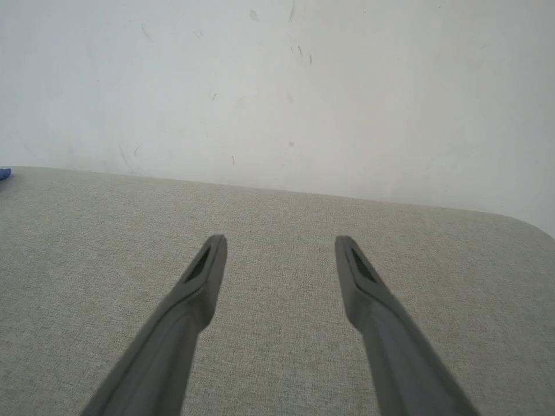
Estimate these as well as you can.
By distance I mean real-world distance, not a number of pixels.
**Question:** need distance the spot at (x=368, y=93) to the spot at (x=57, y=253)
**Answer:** 503 mm

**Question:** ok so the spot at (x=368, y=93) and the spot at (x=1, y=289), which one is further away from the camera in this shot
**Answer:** The spot at (x=368, y=93)

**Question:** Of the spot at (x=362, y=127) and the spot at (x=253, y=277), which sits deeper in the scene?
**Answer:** The spot at (x=362, y=127)

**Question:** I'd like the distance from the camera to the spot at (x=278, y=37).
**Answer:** 467 mm

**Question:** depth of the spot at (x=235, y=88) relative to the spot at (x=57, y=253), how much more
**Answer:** 211 mm

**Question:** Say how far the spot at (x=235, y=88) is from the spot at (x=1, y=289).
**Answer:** 437 mm

